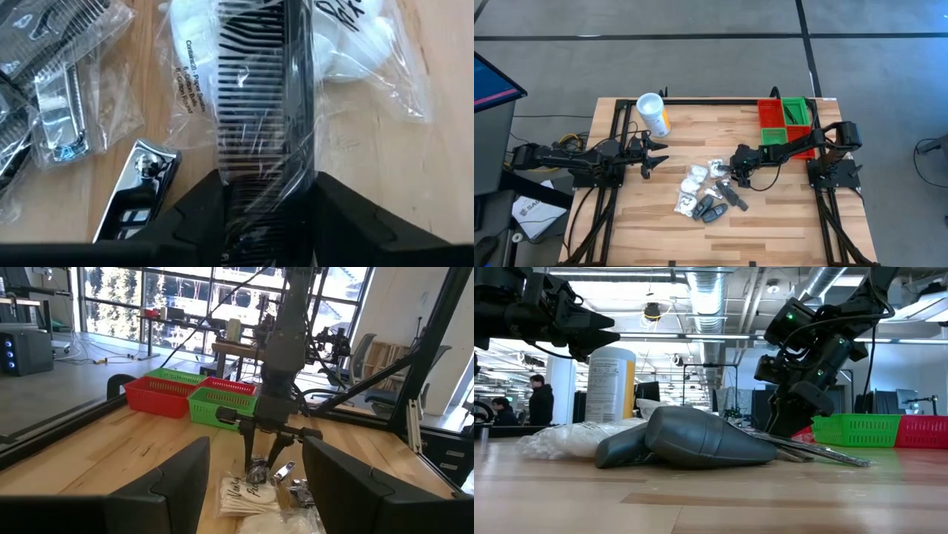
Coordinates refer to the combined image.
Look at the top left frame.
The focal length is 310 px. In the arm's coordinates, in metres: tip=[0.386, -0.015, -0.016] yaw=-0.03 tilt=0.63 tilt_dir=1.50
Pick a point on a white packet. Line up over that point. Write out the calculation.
White packet: pixel (350, 23)
Spot straight below the gripper: (266, 181)
Offset right in the picture ≈ 0.027 m
Offset up in the picture ≈ 0.049 m
Picture right, in the arm's axes = (cos(yaw), sin(yaw)) = (cos(-0.03), sin(-0.03)) = (1.000, -0.030)
Picture up, in the arm's axes = (-sin(yaw), cos(yaw)) = (0.030, 1.000)
Move = offset right × picture right + offset up × picture up = 0.027 × (1.000, -0.030) + 0.049 × (0.030, 1.000) = (0.028, 0.048) m
Goal = tip + move = (0.386, -0.015) + (0.028, 0.048) = (0.414, 0.033) m
Length of the move = √(0.028² + 0.048²) = 0.056 m
Lined up already (within 0.02 m)? 0.056 ≥ 0.02, so no
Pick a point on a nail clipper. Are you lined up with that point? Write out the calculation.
Nail clipper: pixel (135, 194)
Spot straight below the gripper: (266, 181)
Offset right in the picture ≈ -0.042 m
Offset up in the picture ≈ -0.005 m
Picture right, in the arm's axes = (cos(yaw), sin(yaw)) = (cos(-0.03), sin(-0.03)) = (1.000, -0.030)
Picture up, in the arm's axes = (-sin(yaw), cos(yaw)) = (0.030, 1.000)
Move = offset right × picture right + offset up × picture up = -0.042 × (1.000, -0.030) + (-0.005) × (0.030, 1.000) = (-0.042, -0.004) m
Goal = tip + move = (0.386, -0.015) + (-0.042, -0.004) = (0.344, -0.019) m
Length of the move = √((-0.042)² + (-0.004)²) = 0.042 m
Lined up (within 0.02 m)? 0.042 ≥ 0.02, so no
